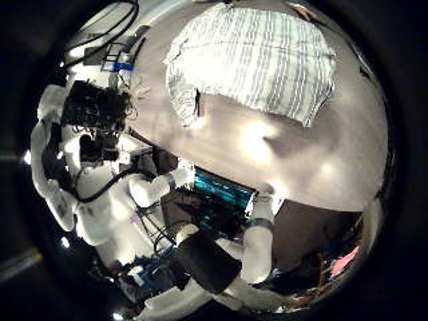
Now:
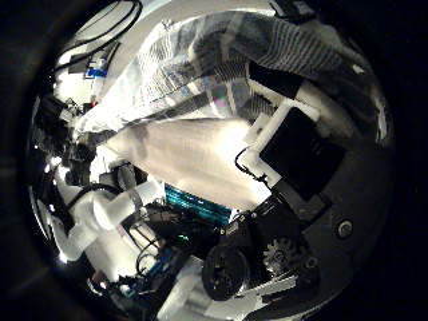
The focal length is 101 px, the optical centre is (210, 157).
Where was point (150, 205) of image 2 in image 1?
[179, 189]
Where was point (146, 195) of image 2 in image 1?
[179, 180]
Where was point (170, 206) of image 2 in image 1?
[196, 191]
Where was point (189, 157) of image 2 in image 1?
[227, 149]
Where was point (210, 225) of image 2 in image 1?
[231, 208]
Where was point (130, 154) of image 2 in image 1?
[167, 144]
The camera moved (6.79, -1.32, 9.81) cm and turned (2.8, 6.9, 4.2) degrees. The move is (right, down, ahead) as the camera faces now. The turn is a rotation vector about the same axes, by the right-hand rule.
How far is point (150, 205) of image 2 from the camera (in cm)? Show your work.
Match in image 1: (179, 189)
Lens distortion: too large to triangulate
Depth by eye ≈ 44.8 cm
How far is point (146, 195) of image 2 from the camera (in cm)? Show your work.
Match in image 1: (179, 180)
Lens distortion: too large to triangulate
Depth by eye ≈ 37.7 cm
